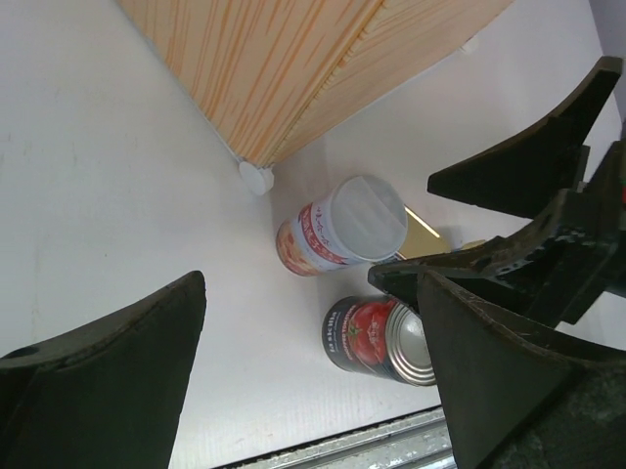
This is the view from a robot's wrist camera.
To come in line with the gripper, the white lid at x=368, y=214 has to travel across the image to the left.
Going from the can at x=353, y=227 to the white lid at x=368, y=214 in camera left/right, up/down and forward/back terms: 1 cm right, 1 cm up and 1 cm forward.
